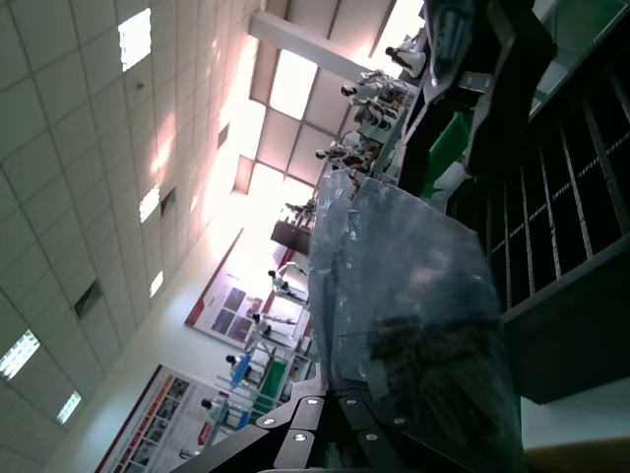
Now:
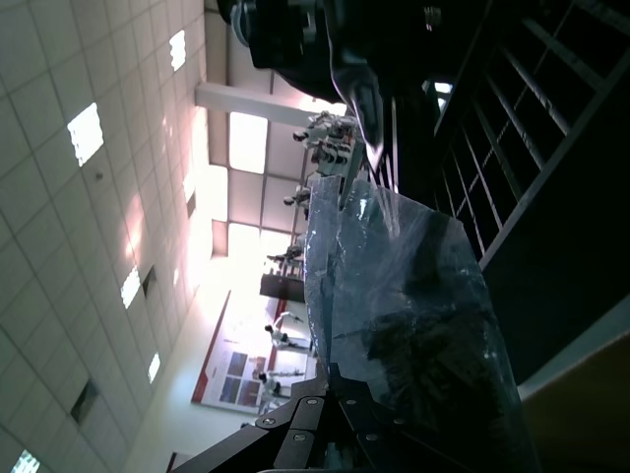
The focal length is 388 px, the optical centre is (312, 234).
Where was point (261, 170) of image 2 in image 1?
[299, 116]
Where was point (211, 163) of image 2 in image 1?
[251, 97]
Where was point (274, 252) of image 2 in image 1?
[293, 201]
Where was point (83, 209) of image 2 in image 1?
[118, 116]
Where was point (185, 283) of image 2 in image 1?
[201, 211]
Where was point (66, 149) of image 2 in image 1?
[113, 50]
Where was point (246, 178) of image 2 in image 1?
[283, 121]
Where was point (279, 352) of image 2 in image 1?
[276, 298]
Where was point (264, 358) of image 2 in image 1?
[261, 300]
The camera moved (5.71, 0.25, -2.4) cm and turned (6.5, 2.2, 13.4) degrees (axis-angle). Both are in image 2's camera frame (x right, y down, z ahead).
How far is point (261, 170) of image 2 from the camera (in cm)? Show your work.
In image 1: (299, 116)
Lens distortion: small
With the camera's turn undone = (299, 116) rotated by (-6.5, -2.2, -13.4) degrees = (263, 170)
Shift in x = 263 - 261 = 2 px, too small to triangulate
Estimated depth ≈ 873.2 cm
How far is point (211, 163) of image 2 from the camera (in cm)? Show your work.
In image 1: (251, 97)
Lens distortion: small
With the camera's turn undone = (251, 97) rotated by (-6.5, -2.2, -13.4) degrees = (213, 162)
Shift in x = 213 - 211 = 2 px, too small to triangulate
Estimated depth ≈ 878.3 cm
